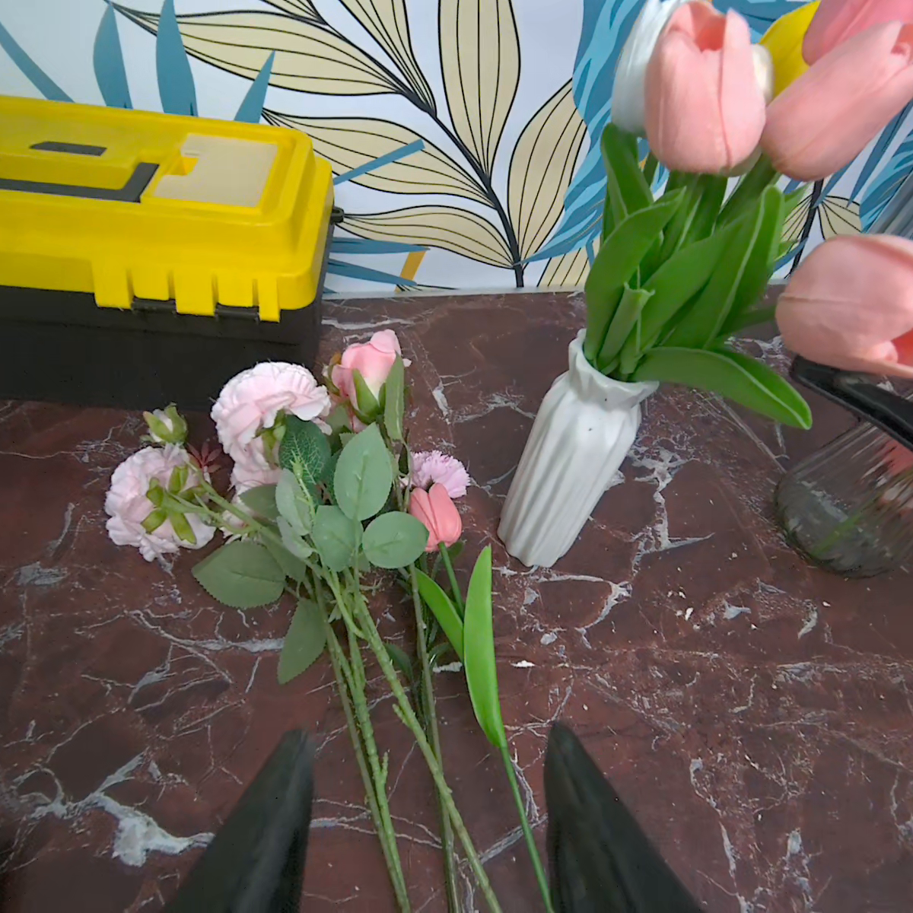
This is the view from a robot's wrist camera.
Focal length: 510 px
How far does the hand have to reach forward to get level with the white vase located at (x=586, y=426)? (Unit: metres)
0.208 m
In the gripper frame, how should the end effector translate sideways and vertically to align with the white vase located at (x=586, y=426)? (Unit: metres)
0.093 m right and 0.032 m down
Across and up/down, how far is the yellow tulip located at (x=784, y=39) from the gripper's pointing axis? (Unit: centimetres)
13.2 cm right and 13.1 cm up
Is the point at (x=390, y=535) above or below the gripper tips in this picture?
above
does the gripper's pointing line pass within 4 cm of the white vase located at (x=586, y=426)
no
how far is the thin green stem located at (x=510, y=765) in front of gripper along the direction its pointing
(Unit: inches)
5.4 in
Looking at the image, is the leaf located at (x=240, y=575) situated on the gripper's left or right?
left
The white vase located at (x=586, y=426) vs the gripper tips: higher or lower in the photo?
higher
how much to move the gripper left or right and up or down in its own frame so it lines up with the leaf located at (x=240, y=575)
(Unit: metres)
0.132 m left and 0.151 m down
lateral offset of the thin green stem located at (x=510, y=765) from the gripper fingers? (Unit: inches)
2.1 in right
